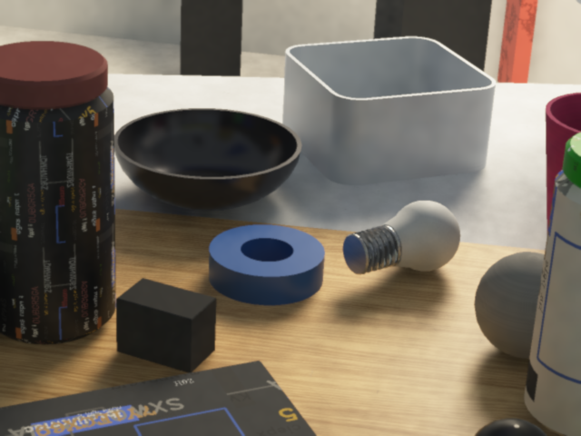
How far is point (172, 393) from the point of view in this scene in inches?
26.37

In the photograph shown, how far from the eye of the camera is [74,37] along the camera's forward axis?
13.388 ft

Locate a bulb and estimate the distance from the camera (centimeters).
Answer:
[406, 241], 80.1 centimeters

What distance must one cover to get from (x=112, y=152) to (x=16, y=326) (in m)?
0.107

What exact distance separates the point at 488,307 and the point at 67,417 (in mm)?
231

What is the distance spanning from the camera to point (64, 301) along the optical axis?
28.13 inches

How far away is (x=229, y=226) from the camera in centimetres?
87.5

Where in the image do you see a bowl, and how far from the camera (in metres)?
(207, 155), 0.956 metres

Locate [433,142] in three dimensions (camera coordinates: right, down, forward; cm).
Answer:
(10.2, -5.4, 95.7)

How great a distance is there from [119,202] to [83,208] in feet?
0.677

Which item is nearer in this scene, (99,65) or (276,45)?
(99,65)

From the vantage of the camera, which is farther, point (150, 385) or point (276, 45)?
point (276, 45)

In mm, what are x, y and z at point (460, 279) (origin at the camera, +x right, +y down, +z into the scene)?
(105, 38, 823)

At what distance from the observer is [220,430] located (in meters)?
0.643

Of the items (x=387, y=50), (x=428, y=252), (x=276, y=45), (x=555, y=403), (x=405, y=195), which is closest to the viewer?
(x=555, y=403)

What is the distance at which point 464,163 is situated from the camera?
38.36 inches

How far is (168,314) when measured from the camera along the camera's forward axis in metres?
0.701

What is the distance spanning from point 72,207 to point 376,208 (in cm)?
28.0

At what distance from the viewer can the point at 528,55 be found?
12.121 ft
